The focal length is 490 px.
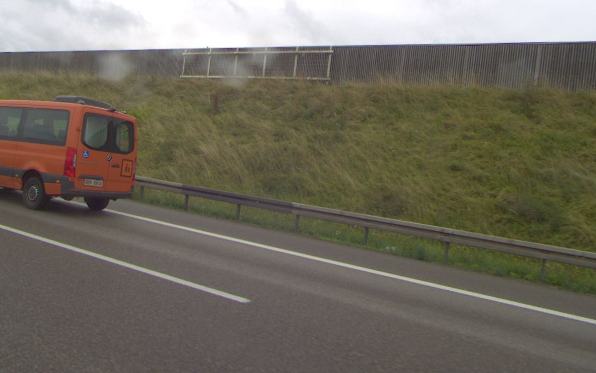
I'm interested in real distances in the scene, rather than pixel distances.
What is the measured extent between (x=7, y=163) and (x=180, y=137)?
12833 millimetres

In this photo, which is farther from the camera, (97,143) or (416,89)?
(416,89)

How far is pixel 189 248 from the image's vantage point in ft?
27.9

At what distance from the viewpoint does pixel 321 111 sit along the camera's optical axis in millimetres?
23580

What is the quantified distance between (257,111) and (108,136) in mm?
15518

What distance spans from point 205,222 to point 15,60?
36992mm

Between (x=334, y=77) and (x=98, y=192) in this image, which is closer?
(x=98, y=192)

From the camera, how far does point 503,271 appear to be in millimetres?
11135

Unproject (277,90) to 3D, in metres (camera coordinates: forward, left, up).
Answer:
(25.97, 1.14, 4.93)

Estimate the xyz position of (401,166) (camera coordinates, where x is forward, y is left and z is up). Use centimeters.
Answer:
(1842, -380, 71)

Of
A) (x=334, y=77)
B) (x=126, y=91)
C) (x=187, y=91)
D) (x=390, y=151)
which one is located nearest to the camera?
(x=390, y=151)

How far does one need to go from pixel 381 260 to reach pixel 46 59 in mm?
37180

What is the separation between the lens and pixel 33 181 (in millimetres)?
10208

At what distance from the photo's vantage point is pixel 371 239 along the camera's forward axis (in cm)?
1357

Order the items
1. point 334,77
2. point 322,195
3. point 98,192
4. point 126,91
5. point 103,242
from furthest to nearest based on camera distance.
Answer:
point 126,91 → point 334,77 → point 322,195 → point 98,192 → point 103,242

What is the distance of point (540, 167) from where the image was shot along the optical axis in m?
17.1

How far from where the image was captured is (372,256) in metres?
10.9

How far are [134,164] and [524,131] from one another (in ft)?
49.7

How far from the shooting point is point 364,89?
80.2 ft

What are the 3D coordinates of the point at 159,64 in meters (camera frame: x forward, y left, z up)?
(32.45, 9.52, 8.03)

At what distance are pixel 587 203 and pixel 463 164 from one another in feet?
13.0

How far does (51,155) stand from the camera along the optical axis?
998cm

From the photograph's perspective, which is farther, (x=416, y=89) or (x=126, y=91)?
(x=126, y=91)
